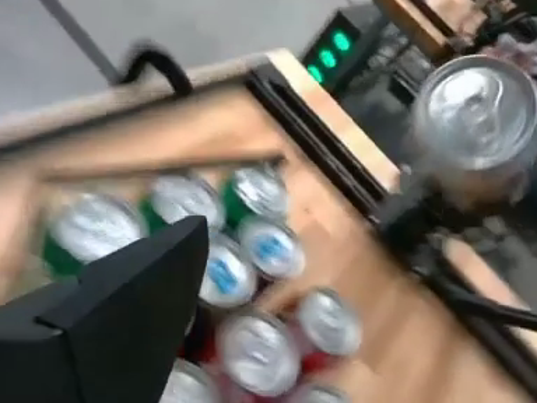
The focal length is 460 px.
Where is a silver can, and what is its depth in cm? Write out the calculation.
Pixel: (228, 279)
Endpoints: (223, 311), (236, 244)
Span in pixels = √((236 - 223)² + (311 - 244)²) = 68 px
True span ≈ 5.0 cm
Distance = focal length · true span / span in pixels = 460 · 5.0 / 68 = 33.8 cm
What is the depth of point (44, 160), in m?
0.47
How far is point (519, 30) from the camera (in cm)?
189.8
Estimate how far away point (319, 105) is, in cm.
84.1
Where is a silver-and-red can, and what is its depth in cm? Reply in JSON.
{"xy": [256, 363], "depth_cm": 29.6}
